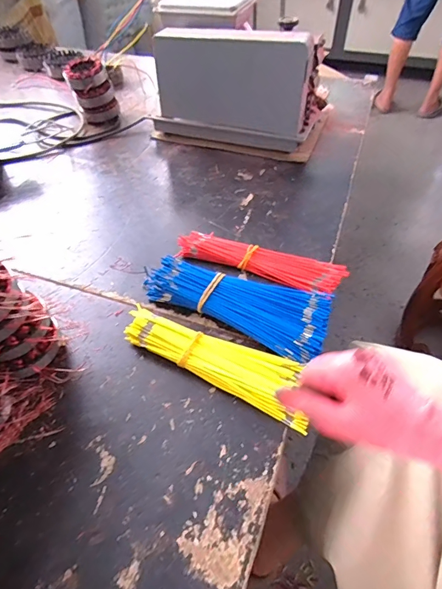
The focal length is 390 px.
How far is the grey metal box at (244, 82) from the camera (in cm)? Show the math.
Opposite edges: (156, 75), (315, 75)
True size ≈ 31.5 cm
Size in the image = 315 − 156 = 159 px
Depth = focal length × true size / size in the image = 390 × 31.5 / 159 = 77.3 cm
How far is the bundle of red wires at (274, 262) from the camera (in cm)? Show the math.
Opposite edges: (177, 242), (341, 282)
True size ≈ 24.9 cm
Size in the image = √((341 − 177)² + (282 − 242)²) = 169 px
Depth = focal length × true size / size in the image = 390 × 24.9 / 169 = 57.5 cm
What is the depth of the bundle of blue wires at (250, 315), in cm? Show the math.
Opposite edges: (143, 286), (326, 332)
True size ≈ 25.1 cm
Size in the image = √((326 − 143)² + (332 − 286)²) = 189 px
Depth = focal length × true size / size in the image = 390 × 25.1 / 189 = 51.8 cm
